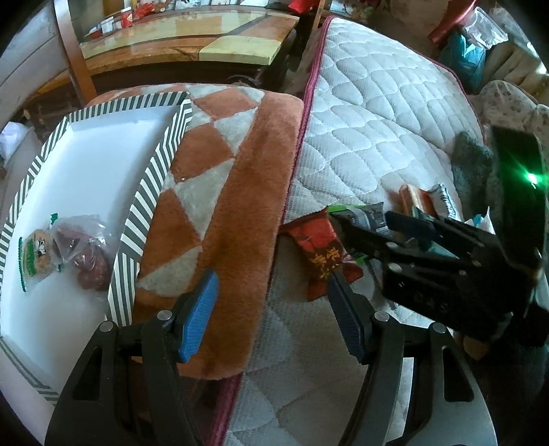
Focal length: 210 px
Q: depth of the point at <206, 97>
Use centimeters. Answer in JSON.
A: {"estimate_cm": 24.9}
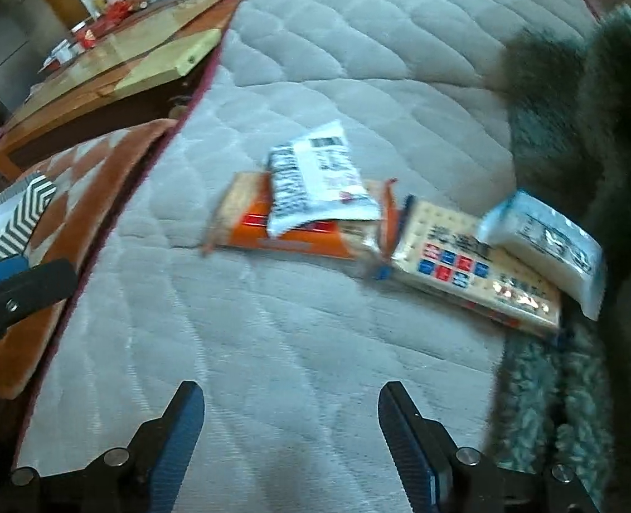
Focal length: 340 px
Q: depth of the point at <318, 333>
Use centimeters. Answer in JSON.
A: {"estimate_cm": 19.6}
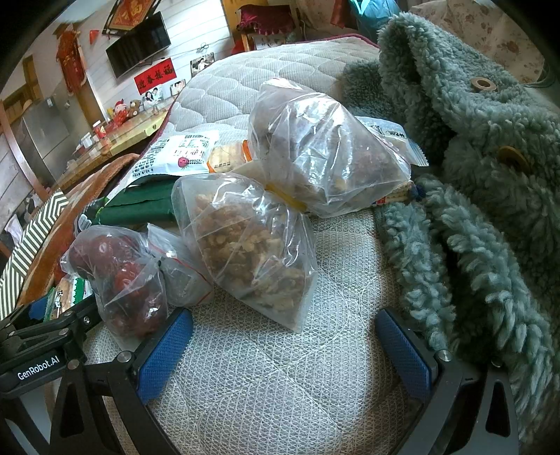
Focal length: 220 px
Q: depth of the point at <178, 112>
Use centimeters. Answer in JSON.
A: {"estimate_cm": 35.2}
